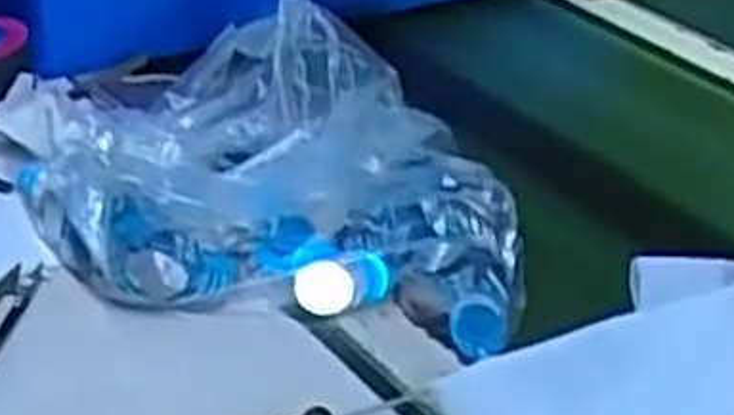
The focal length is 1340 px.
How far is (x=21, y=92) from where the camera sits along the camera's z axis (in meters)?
0.844

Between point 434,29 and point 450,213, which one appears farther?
point 434,29

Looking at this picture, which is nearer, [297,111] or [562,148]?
[297,111]

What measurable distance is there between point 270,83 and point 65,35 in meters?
0.194

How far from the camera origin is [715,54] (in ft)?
3.551

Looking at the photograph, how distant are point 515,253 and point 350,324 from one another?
0.111 m

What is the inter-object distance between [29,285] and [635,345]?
12.48 inches

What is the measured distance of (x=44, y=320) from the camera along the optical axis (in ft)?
2.288

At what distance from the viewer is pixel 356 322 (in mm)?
706

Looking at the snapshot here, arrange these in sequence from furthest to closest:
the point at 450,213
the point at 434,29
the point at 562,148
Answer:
1. the point at 434,29
2. the point at 562,148
3. the point at 450,213

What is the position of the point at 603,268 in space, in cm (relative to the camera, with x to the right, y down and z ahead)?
(14.0, 3.6, 81.3)

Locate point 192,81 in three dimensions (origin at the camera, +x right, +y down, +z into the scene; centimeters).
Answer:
(-11.5, -8.3, 87.0)

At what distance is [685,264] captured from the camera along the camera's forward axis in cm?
72.1

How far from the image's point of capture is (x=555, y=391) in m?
0.637

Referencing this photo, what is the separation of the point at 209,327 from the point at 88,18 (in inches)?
12.99

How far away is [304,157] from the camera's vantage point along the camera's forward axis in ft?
2.473

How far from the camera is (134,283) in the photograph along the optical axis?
0.702 m

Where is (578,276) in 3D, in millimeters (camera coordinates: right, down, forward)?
(126, 41, 820)

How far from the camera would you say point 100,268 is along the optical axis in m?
0.703

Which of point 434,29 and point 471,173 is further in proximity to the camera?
point 434,29

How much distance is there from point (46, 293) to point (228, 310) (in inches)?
3.94

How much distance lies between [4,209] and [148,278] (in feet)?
0.390

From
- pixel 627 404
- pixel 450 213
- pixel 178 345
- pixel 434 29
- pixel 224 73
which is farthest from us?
pixel 434 29
